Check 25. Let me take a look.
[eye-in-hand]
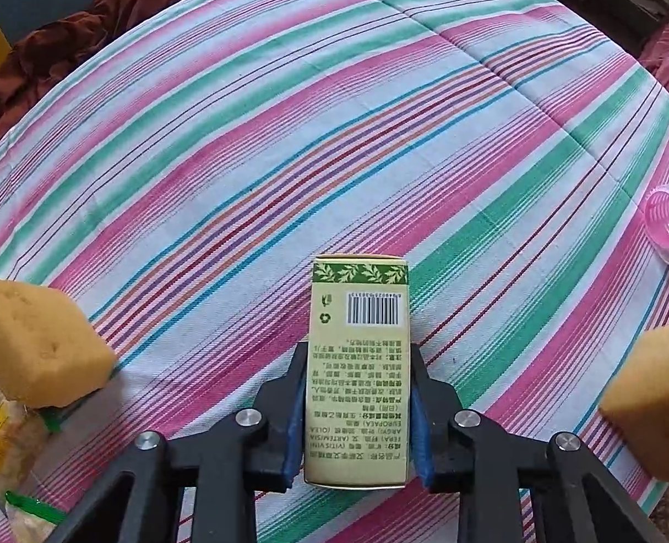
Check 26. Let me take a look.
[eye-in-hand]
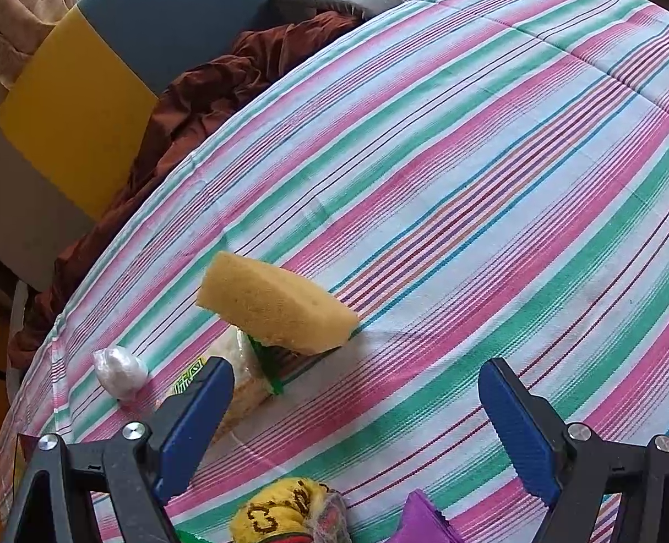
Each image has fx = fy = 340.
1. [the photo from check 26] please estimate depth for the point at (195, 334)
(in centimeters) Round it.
24
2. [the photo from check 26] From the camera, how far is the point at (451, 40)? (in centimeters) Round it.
25
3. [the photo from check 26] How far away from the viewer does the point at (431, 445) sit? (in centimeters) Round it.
14
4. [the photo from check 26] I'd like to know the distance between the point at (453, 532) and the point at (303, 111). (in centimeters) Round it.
33
